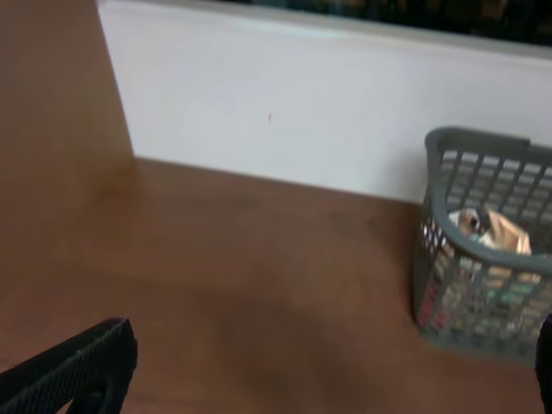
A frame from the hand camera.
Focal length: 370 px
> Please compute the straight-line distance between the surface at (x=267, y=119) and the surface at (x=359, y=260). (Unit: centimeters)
37.0 cm
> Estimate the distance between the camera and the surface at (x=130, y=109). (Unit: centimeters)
91.5 cm
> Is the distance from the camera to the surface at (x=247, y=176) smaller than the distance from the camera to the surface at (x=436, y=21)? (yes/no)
no
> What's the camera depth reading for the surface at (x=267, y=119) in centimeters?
84.1 cm
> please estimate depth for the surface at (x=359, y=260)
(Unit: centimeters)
74.4 cm
